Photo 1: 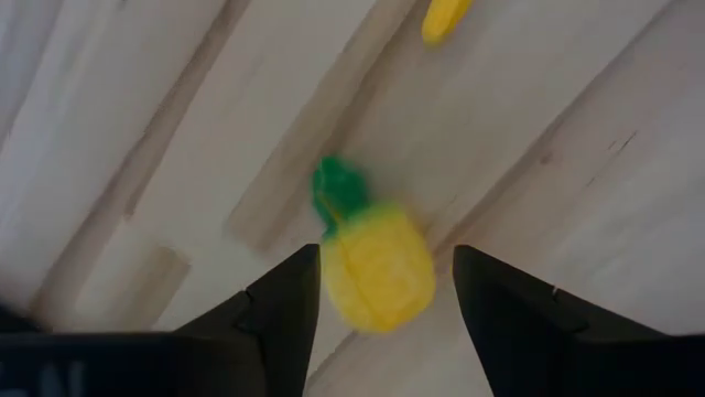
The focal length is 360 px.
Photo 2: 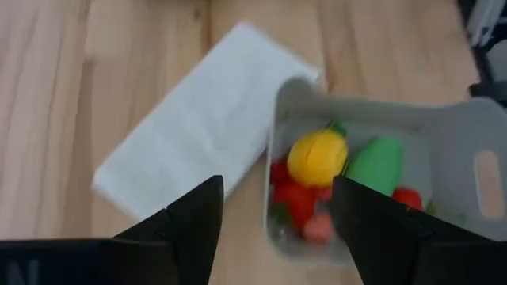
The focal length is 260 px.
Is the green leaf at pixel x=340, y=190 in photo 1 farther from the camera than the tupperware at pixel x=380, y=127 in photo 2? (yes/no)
No
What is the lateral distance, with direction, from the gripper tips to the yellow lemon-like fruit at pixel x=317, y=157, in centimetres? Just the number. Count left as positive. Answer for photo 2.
-4.3
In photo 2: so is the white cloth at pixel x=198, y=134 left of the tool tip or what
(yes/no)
Yes
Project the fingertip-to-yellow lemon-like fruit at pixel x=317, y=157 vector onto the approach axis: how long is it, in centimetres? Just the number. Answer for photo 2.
10.8
